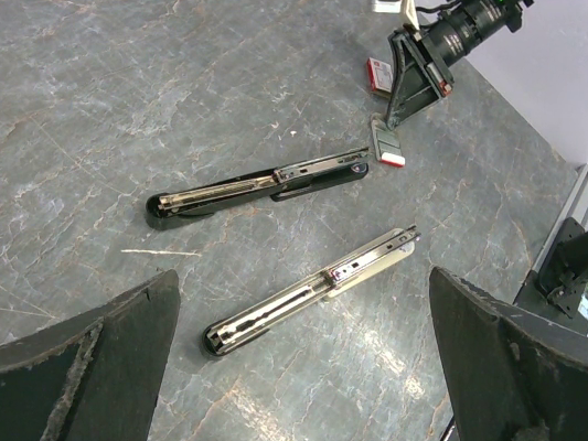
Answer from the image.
Q: Okay, the spot at pixel column 511, row 439 versus the spot at pixel column 419, row 335: which one's closer to the camera?
A: The spot at pixel column 511, row 439 sits closer.
Q: Would you say the spot at pixel column 206, row 162 or the spot at pixel column 57, row 438 is farther from the camera?
A: The spot at pixel column 206, row 162 is the more distant one.
Q: I want the one farther from the camera, the spot at pixel column 339, row 417 or the spot at pixel column 516, row 124.
A: The spot at pixel column 516, row 124 is further away.
Q: Along the viewing direction, how far away is the spot at pixel column 305, row 276?
A: I'd estimate 445 mm.
Q: Estimate the real-world distance between the spot at pixel column 339, row 417 and the spot at pixel column 57, row 438.
A: Roughly 349 mm.
Q: how far away is the spot at pixel column 511, row 439 from the spot at pixel column 516, row 124
A: I'd say 838 mm.
Q: Distance of the spot at pixel column 419, row 335 relative to the spot at pixel column 305, row 276?
A: It's about 146 mm.
